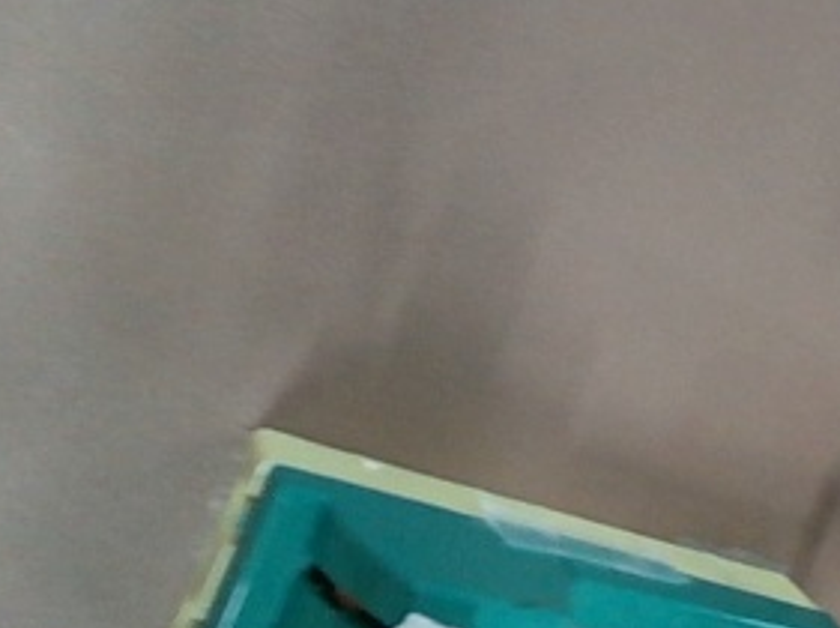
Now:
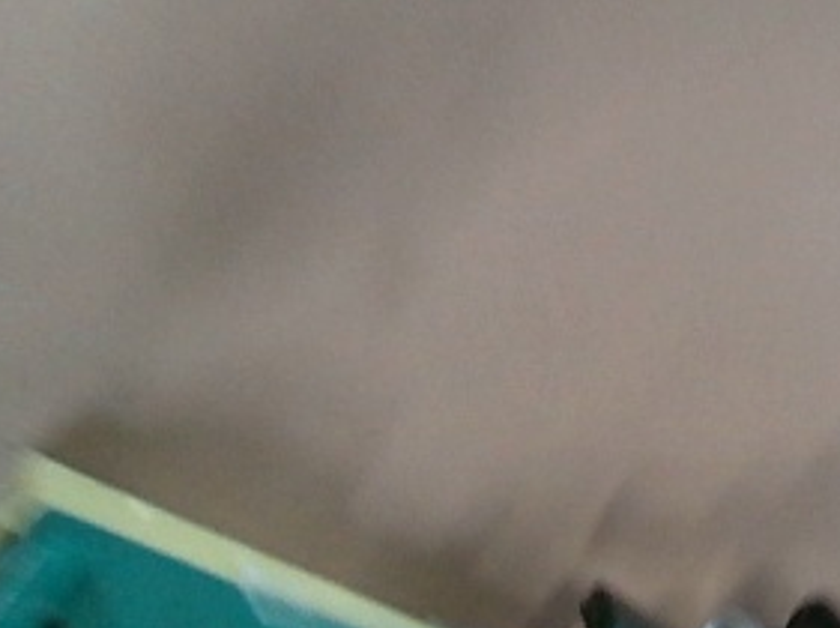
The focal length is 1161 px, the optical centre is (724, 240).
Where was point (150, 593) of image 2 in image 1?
[398, 529]
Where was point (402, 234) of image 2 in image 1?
[553, 139]
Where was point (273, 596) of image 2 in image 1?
[516, 523]
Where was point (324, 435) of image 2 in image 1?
[529, 361]
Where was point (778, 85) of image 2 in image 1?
out of view
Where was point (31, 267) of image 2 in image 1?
[213, 239]
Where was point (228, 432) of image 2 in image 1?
[436, 373]
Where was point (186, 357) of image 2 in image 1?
[378, 304]
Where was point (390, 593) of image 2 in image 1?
[634, 516]
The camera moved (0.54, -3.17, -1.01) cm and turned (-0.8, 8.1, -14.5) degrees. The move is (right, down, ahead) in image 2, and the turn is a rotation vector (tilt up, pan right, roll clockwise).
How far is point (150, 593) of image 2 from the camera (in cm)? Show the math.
In image 1: (398, 529)
Lens distortion: small
Without the rotation = (398, 529) rotated by (0.8, -8.1, 14.5) degrees = (150, 411)
Disparity in y = 411 - 593 = -182 px
Pixels from centre = 411 - 240 = 171 px
Depth = (focal length · move down - pixels from centre · move ahead) / disparity = (1161 · (-3.17) - 171 · (-1.01)) / (-182) = (-3680.37 - (-172.71)) / (-182) = -3507.66 / (-182) = 19.3 cm
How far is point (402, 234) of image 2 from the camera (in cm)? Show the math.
In image 1: (553, 139)
Lens distortion: small
Without the rotation = (553, 139) rotated by (0.8, -8.1, 14.5) degrees = (416, 58)
Disparity in y = 58 - 234 = -176 px
Pixels from centre = 58 - 240 = -182 px
Depth = (focal length · move down - pixels from centre · move ahead) / disparity = (1161 · (-3.17) - (-182) · (-1.01)) / (-176) = (-3680.37 - 183.82) / (-176) = -3864.19 / (-176) = 22.0 cm
